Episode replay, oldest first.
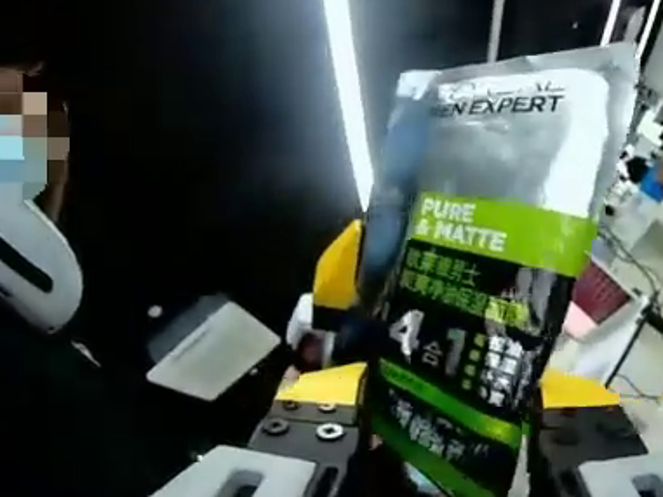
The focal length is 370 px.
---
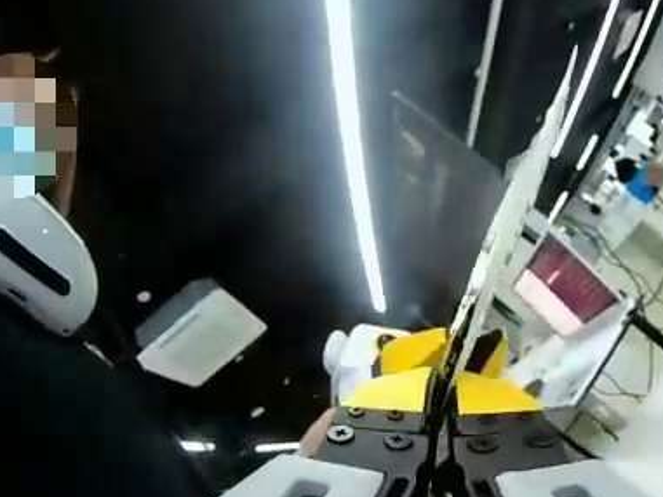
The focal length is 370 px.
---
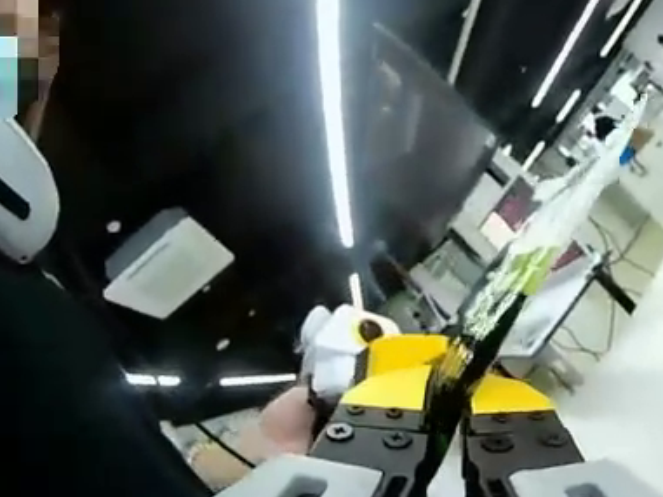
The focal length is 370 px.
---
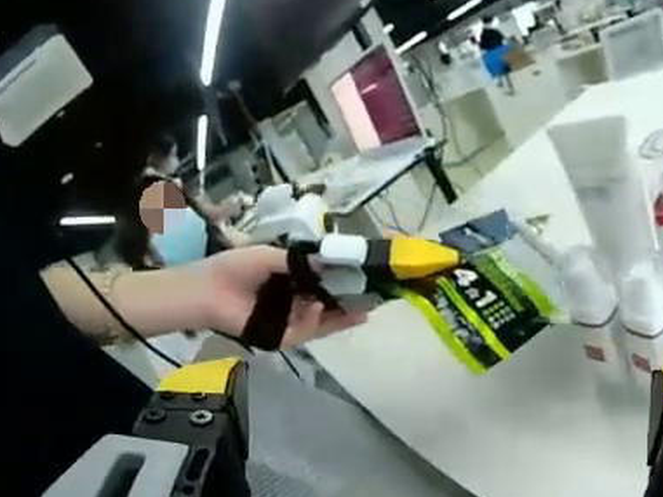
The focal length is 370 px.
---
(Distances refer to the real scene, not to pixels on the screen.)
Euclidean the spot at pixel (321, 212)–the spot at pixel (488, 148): 12.5 ft
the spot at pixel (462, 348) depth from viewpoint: 0.7 ft
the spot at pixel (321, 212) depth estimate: 1.1 ft
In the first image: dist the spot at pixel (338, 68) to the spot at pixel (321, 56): 1.1 ft
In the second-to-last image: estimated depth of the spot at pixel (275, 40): 7.0 ft
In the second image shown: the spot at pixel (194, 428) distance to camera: 14.1 ft
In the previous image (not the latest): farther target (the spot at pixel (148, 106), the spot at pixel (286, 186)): the spot at pixel (286, 186)
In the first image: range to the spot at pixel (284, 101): 7.3 ft
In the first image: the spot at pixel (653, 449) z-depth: 1.1 ft
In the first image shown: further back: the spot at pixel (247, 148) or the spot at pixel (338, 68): the spot at pixel (247, 148)
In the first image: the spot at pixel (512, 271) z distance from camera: 0.3 ft
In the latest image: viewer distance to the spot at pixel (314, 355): 1.8 ft
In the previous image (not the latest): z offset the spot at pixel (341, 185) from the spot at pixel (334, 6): 6.1 ft
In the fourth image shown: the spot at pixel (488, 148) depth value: 11.8 ft
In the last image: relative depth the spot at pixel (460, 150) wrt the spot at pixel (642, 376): 11.5 ft
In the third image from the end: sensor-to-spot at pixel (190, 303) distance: 8.7 ft
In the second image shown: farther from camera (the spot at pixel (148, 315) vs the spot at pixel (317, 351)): the spot at pixel (317, 351)
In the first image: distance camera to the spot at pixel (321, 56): 6.9 ft
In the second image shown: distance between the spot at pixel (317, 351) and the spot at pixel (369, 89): 11.5 ft
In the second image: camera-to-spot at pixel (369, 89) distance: 8.4 ft
